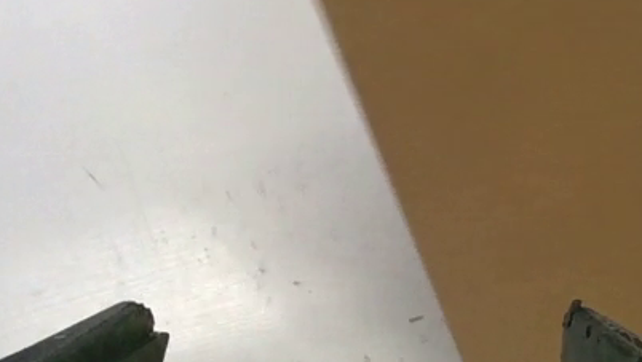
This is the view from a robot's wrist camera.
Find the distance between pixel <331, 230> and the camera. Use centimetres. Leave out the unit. 53.1
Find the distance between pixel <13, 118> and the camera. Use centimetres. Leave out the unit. 50.0
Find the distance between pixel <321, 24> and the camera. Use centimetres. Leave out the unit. 57.4
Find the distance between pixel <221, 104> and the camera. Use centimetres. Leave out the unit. 53.7
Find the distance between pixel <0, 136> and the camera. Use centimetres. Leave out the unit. 49.5
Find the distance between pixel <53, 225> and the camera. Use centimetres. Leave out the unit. 48.8
